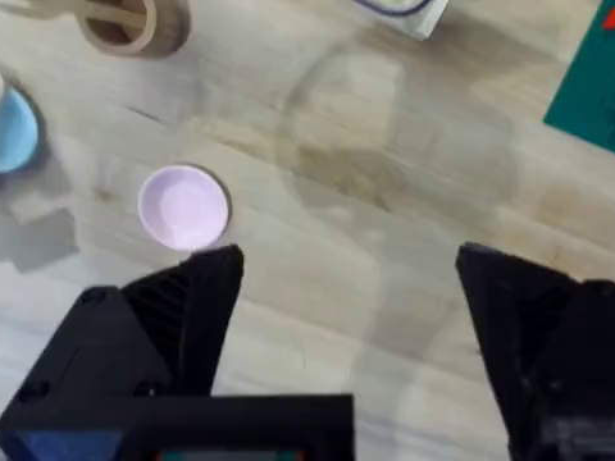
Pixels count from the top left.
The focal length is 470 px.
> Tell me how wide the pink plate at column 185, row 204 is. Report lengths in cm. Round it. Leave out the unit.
8
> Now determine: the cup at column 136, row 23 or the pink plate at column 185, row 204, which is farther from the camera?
pink plate
